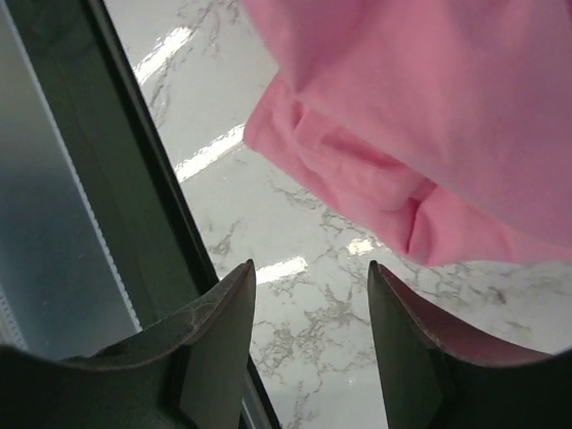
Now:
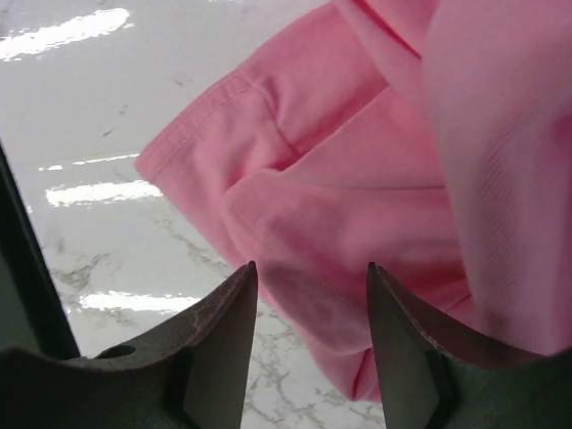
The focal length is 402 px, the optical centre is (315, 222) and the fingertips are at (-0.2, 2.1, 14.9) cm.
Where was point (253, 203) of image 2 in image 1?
[310, 132]
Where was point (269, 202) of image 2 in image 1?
[319, 129]
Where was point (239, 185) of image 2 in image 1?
[301, 123]
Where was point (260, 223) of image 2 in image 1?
[316, 142]
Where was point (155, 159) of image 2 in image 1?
[252, 129]
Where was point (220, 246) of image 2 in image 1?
[301, 177]
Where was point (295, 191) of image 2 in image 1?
[331, 116]
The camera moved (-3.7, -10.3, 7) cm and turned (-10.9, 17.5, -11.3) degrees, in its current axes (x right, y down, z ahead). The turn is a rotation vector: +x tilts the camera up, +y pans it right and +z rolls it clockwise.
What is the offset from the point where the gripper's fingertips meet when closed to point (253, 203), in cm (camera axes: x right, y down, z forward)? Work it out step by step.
Match in image 1: (310, 132)
Lens distortion: small
Without the rotation = (310, 132) rotated by (10.9, -17.5, 11.3) degrees = (207, 28)
Shift in y = 28 - 203 = -175 px
Pixels from centre = 28 - 222 = -194 px
Depth = (focal length * move down - pixels from centre * move ahead) / shift = (402 * (-10.3) - (-194) * 7) / (-175) = (-4140.6 - (-1358)) / (-175) = -2782.6 / (-175) = 15.9 cm
Right of the camera = (x - centre x) * depth / focal length = (253 - 315) * 15.9 / 402 = -2.5 cm
Down from the camera = (y - centre y) * depth / focal length = (203 - 222) * 15.9 / 402 = -0.8 cm
Offset = (right, down, depth) - fingertips = (-2.5, -0.8, 15.9) - (-0.2, 2.1, 14.9) = (-2.3, -2.9, 1.0) cm
If I closed now, would that point be between the fingertips? no
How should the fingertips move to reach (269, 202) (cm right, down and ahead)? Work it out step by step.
Match in image 1: (319, 129)
Lens distortion: small
Without the rotation = (319, 129) rotated by (10.9, -17.5, 11.3) degrees = (218, 28)
Shift in y = 28 - 202 = -174 px
Pixels from centre = 28 - 222 = -194 px
Depth = (focal length * move down - pixels from centre * move ahead) / shift = (402 * (-10.3) - (-194) * 7) / (-174) = (-4140.6 - (-1358)) / (-174) = -2782.6 / (-174) = 16.0 cm
Right of the camera = (x - centre x) * depth / focal length = (269 - 315) * 16.0 / 402 = -1.8 cm
Down from the camera = (y - centre y) * depth / focal length = (202 - 222) * 16.0 / 402 = -0.8 cm
Offset = (right, down, depth) - fingertips = (-1.8, -0.8, 16.0) - (-0.2, 2.1, 14.9) = (-1.6, -2.9, 1.1) cm
If I closed now, would that point be between the fingertips? no
